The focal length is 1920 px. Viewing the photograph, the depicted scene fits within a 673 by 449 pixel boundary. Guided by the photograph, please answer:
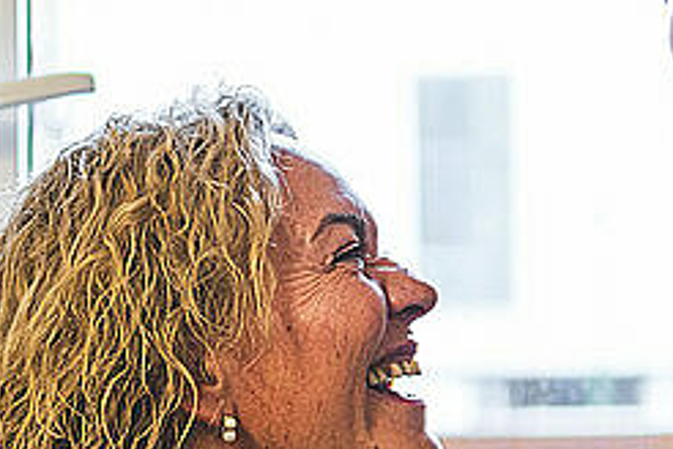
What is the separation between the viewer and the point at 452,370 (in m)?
2.01

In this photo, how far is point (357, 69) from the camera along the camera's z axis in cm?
203

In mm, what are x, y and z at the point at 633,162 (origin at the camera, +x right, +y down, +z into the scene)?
(312, -64, 2016)

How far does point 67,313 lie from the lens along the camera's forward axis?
1.39 m

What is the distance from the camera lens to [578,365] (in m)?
2.00

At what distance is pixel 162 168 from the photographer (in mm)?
1440

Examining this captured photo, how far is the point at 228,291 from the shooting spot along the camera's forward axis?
1414 mm

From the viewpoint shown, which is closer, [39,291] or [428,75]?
[39,291]

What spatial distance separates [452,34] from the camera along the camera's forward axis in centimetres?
203

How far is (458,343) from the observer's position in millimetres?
2012

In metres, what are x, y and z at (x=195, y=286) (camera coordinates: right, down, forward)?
(-0.10, 0.05, 1.40)

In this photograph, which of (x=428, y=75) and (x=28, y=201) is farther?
(x=428, y=75)

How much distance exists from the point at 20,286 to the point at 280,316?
19 cm

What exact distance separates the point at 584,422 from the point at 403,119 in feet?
1.22

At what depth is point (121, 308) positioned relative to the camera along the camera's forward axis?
139 cm

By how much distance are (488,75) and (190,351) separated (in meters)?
0.72

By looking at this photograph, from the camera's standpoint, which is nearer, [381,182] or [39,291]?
[39,291]

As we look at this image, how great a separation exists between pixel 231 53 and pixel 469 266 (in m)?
0.34

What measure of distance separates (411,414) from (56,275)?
0.95 ft

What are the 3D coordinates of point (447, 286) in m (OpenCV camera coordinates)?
(0.12, 0.07, 2.02)

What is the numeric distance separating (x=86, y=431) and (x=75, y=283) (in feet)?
0.36
